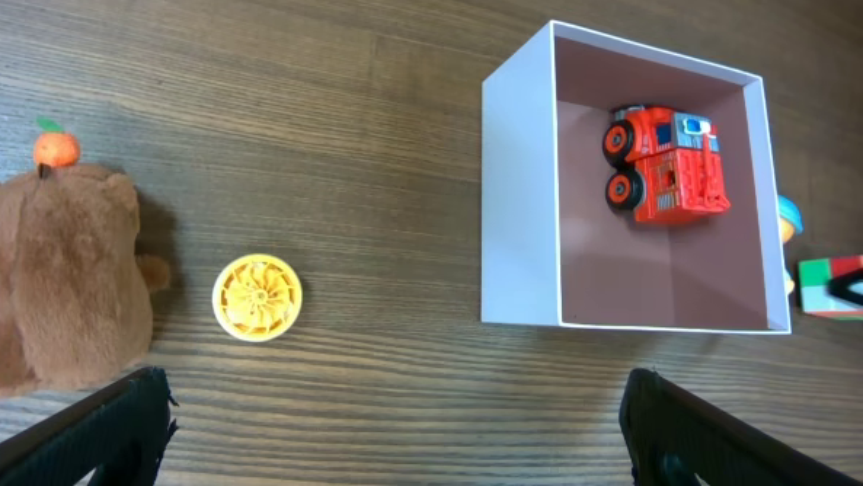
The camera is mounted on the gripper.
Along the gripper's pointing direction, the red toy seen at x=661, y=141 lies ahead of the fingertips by 281 mm.
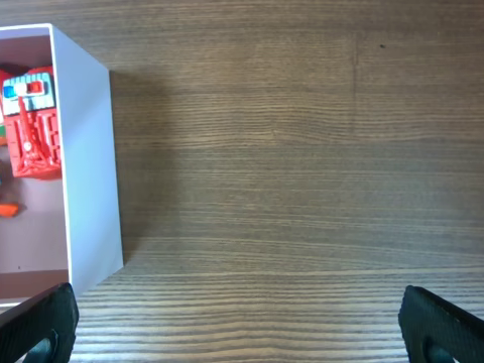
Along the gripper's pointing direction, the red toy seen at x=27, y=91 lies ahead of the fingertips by 172 mm.
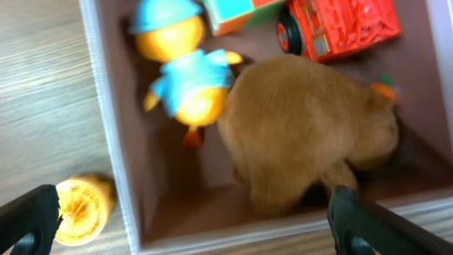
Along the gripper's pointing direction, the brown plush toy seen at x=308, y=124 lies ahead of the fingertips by 73 mm.
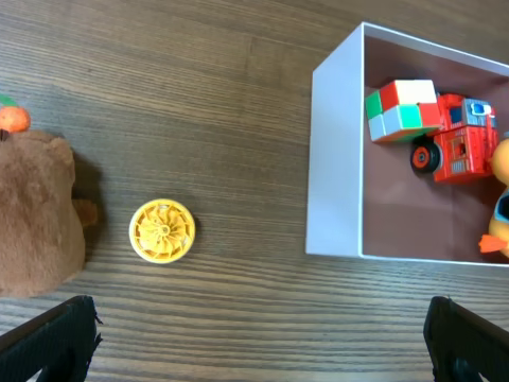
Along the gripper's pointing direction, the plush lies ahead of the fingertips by 95 mm.
